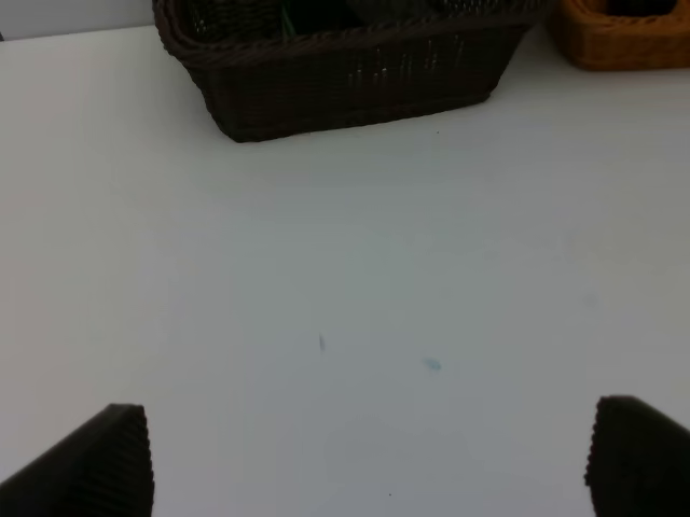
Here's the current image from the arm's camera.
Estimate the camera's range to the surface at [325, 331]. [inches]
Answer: 17.2 in
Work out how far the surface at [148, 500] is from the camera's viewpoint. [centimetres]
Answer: 11.1 cm
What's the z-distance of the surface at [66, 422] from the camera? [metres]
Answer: 0.391 m
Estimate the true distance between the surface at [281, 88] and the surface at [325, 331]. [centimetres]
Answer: 19.0 cm
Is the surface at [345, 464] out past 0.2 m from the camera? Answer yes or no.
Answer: yes
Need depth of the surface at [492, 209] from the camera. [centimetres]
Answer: 51.1 cm
